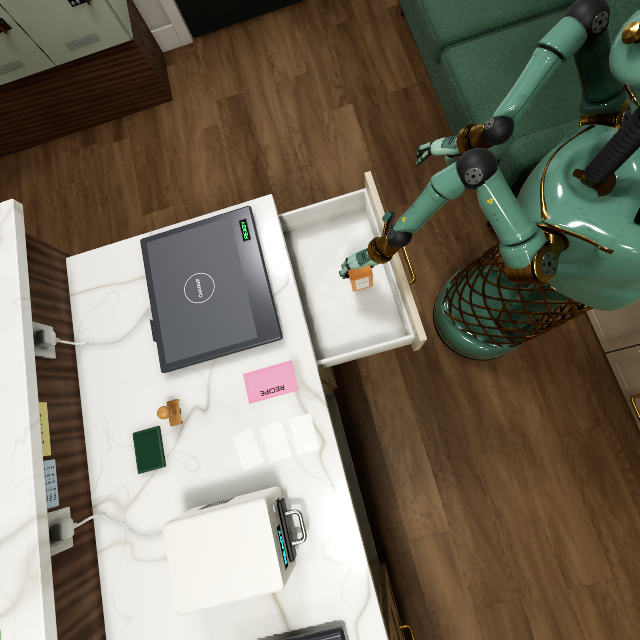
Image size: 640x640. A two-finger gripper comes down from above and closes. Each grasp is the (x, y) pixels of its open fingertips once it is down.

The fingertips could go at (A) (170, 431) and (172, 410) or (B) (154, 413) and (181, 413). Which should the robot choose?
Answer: B

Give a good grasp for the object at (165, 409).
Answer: [[167, 423], [169, 402]]

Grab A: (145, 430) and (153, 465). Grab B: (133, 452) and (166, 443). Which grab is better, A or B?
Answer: B

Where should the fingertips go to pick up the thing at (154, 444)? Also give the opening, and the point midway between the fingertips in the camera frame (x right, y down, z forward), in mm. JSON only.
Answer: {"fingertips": [[132, 454], [166, 444]], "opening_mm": 90, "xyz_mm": [-420, 318, 978]}

